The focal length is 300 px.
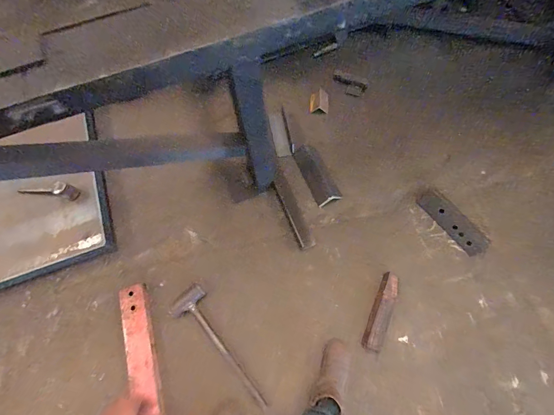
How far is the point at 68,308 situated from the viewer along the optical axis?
50.13 inches

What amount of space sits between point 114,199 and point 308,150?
956 mm

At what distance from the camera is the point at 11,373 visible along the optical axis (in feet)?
3.922

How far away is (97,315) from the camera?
4.269 ft

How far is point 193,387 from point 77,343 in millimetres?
534

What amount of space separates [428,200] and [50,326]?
1723 millimetres

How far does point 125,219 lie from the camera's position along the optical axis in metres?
1.400

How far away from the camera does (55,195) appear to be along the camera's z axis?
1.328m

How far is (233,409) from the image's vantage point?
3.693ft

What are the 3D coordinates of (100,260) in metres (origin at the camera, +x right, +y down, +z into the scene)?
(-0.791, 0.239, 1.344)

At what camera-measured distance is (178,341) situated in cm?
125.2

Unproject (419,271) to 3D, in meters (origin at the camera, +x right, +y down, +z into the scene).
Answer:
(0.632, 0.283, 1.321)

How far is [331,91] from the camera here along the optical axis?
1.535 meters

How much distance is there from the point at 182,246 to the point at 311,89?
1.026m

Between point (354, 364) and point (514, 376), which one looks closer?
point (514, 376)

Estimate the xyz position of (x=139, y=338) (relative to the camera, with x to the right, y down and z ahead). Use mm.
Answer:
(-561, 536, 1226)

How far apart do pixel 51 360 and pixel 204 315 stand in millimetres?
629

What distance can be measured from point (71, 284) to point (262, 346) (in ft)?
2.832

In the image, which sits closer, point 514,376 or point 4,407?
point 514,376

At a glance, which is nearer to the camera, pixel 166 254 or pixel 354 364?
pixel 354 364

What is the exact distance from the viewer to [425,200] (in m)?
1.361
